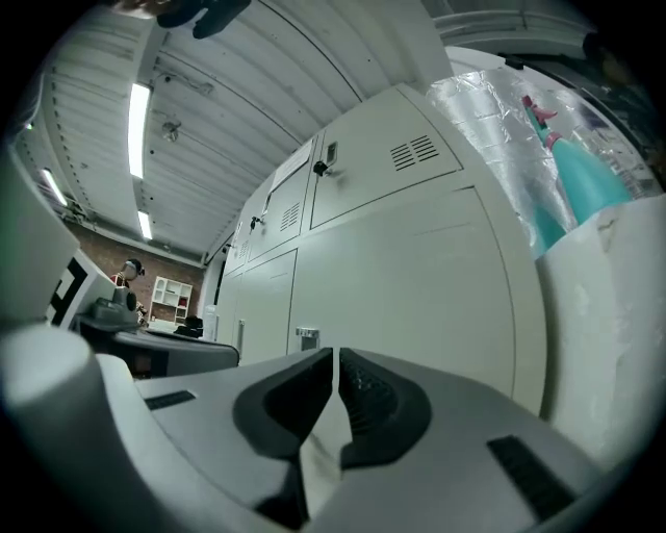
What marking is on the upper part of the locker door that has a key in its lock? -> Rows of short dark vent slots
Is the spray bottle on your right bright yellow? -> No, it's teal with a pinkish-red trigger.
Find the depth of pixel (x=349, y=203). -> 246 millimetres
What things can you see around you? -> I can see pale metal lockers, a spray bottle, crinkled foil, ceiling lights, a white shelf unit and my gripper's dark fingers.
From this vantage point, how far off is pixel (x=436, y=242)? -> 147 millimetres
